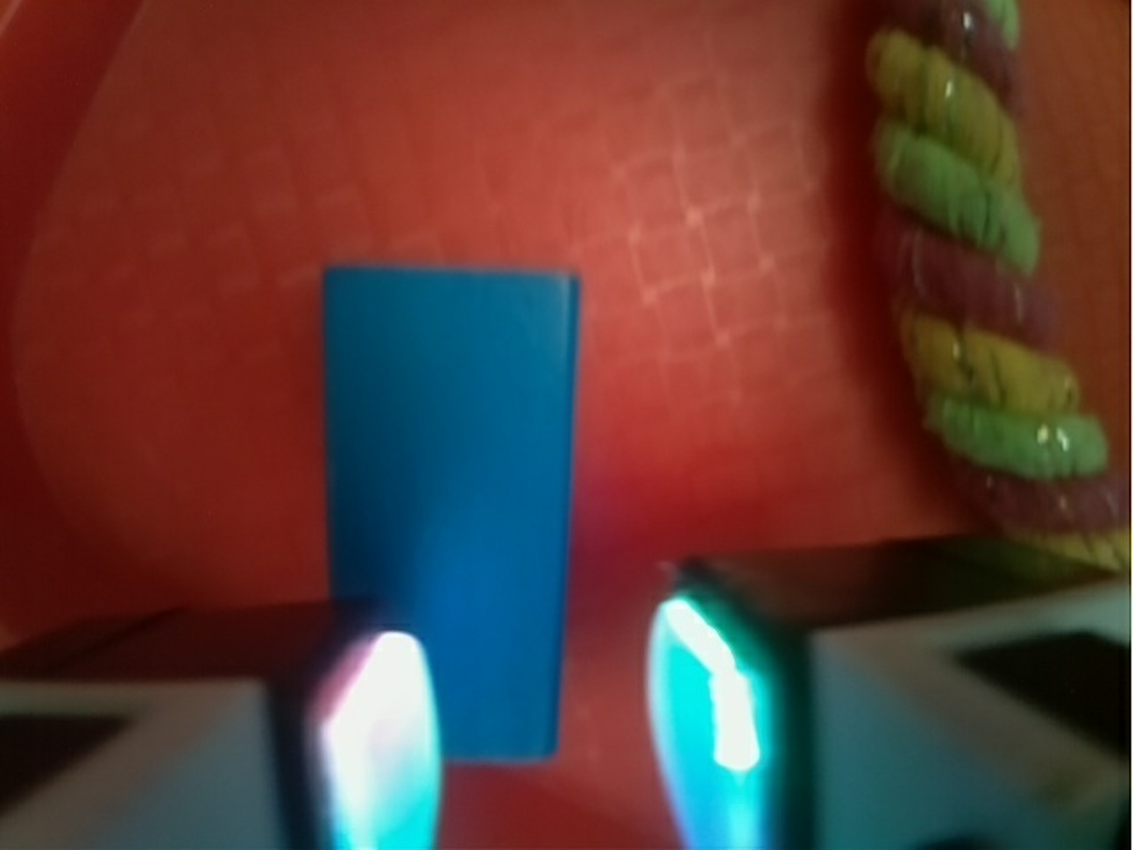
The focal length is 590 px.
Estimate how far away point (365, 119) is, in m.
0.075
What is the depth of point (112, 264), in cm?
7.8
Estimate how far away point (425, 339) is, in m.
0.069
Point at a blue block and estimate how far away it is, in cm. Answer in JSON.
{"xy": [450, 363], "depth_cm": 6.9}
